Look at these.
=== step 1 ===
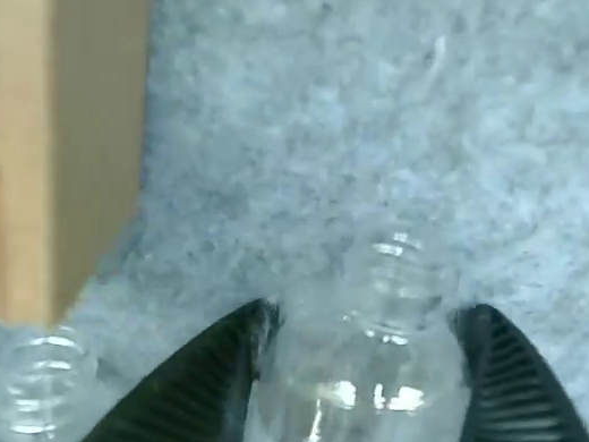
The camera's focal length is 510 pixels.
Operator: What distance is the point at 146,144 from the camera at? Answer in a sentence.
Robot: The depth is 0.104 m.
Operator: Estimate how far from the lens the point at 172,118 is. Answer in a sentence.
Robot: That's 0.101 m.
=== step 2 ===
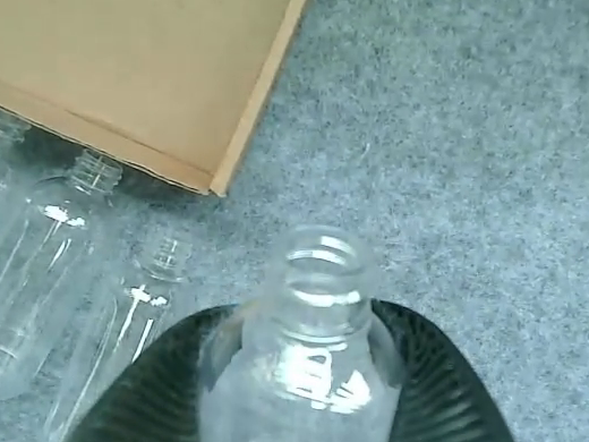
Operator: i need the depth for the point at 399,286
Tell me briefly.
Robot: About 0.248 m.
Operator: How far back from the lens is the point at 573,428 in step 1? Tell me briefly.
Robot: Maybe 0.080 m.
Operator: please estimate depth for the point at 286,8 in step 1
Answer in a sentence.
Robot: It's 0.091 m away.
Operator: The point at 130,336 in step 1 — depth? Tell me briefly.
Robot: Approximately 0.126 m.
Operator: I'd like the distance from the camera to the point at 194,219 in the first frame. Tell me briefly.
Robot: 0.111 m, roughly.
